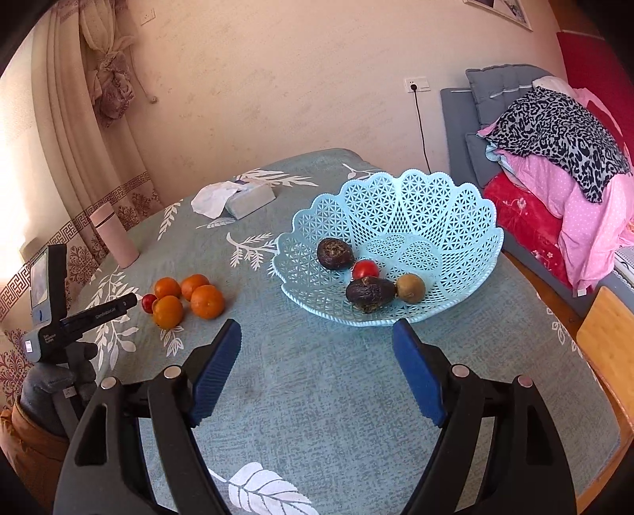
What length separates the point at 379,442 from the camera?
118 millimetres

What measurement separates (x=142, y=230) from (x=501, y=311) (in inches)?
31.16

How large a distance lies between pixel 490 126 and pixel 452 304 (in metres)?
1.489

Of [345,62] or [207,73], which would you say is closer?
[207,73]

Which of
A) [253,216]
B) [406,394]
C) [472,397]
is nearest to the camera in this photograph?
[472,397]

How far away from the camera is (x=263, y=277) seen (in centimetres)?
29.4

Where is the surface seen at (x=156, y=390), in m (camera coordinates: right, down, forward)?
(-0.051, 0.042, 0.058)

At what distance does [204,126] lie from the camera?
975 millimetres

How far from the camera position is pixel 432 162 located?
1.328 meters

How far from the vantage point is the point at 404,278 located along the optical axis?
19.2cm

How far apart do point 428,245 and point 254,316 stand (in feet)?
0.656

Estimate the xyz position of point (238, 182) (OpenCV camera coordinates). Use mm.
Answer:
(-160, -166, 484)

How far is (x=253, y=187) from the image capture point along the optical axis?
1.460ft

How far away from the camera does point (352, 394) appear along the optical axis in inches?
6.05

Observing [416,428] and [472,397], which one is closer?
[472,397]

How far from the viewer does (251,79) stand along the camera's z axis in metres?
0.903

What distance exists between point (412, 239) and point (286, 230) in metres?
0.191

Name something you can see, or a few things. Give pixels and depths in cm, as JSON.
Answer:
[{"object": "basket", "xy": [455, 189], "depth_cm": 22.4}]
